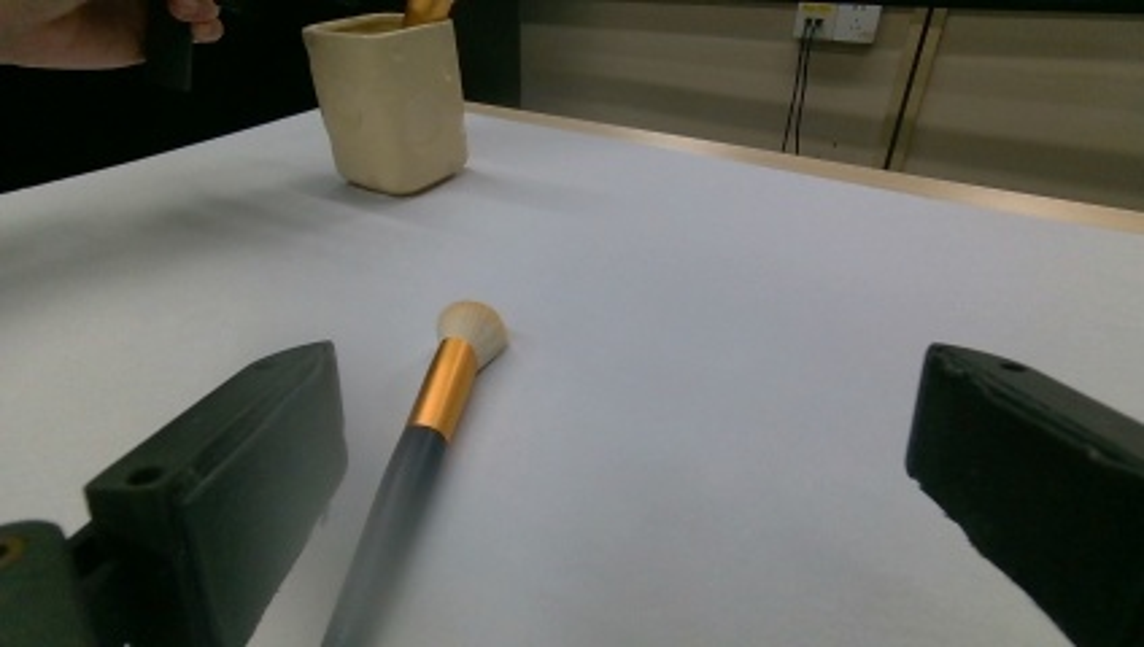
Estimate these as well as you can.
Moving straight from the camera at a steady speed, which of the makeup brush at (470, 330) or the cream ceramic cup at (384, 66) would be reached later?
the cream ceramic cup
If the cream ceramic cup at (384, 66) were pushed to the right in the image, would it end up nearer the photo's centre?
yes
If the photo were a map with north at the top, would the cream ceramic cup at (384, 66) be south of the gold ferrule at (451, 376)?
no
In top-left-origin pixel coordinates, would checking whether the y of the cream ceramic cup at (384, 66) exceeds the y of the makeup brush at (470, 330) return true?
no
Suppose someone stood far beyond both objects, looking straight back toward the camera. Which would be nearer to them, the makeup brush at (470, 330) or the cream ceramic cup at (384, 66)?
the cream ceramic cup
